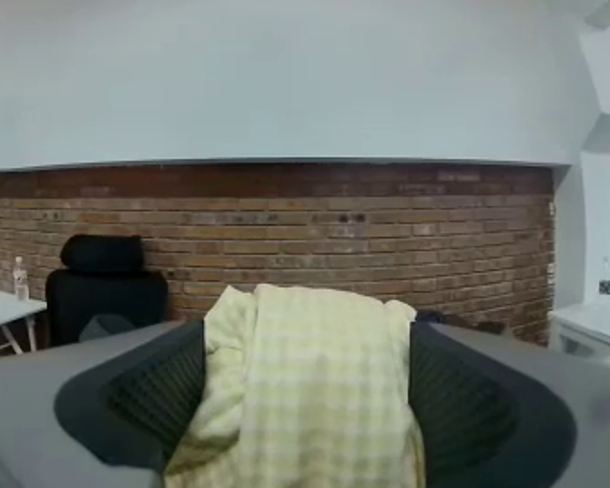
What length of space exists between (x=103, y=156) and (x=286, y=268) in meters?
0.91

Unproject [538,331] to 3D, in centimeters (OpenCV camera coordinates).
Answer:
(129.2, 54.3, 125.5)

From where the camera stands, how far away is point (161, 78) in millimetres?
915

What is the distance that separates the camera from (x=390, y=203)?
44.64 inches

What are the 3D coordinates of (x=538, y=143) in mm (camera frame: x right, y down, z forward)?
(1095, -422, 976)

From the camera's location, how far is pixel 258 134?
3.136ft

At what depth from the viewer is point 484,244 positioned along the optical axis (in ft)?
3.85

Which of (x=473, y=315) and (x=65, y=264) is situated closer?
(x=65, y=264)

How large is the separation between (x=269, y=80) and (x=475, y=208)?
107.9 centimetres

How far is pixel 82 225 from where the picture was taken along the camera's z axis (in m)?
1.12

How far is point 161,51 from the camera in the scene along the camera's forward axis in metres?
0.90

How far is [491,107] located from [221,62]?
1.18 m

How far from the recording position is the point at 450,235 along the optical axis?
1.16m

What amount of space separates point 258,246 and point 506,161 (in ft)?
3.75

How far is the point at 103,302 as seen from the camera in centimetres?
95.8

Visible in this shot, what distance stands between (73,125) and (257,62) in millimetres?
884

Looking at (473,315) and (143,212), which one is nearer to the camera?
(143,212)

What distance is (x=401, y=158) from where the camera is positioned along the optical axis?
0.98 meters

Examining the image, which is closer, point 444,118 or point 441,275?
point 444,118

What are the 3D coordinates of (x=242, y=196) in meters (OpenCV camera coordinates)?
(-0.263, -0.197, 1.115)

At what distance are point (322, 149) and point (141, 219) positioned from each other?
2.801 feet
